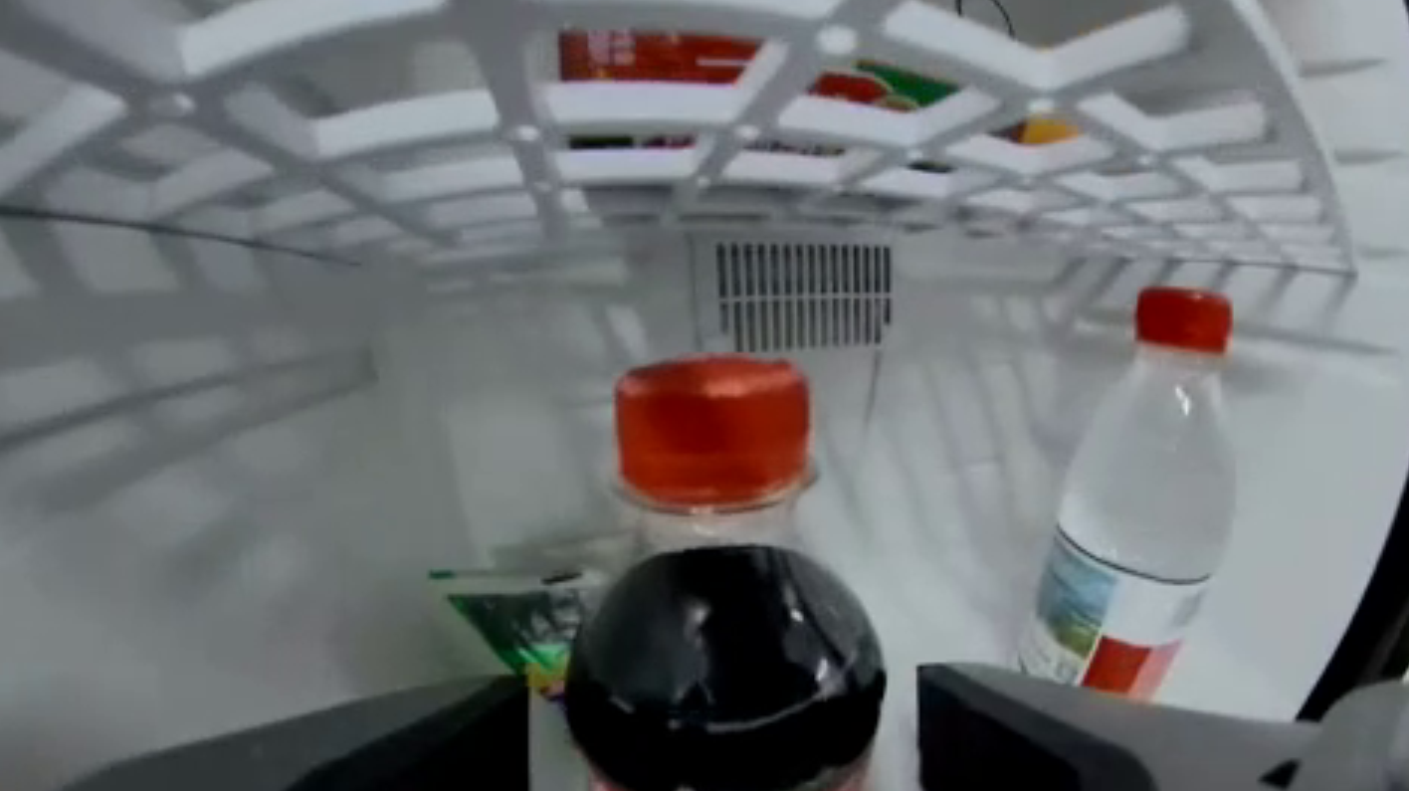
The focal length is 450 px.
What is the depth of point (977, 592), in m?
0.27
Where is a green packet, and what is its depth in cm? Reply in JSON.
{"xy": [526, 616], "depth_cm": 13.8}
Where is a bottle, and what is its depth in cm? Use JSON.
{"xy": [726, 670], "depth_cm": 8.7}
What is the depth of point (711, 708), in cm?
8.3
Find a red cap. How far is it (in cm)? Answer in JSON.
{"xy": [705, 425], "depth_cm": 8.6}
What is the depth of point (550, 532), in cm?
18.3
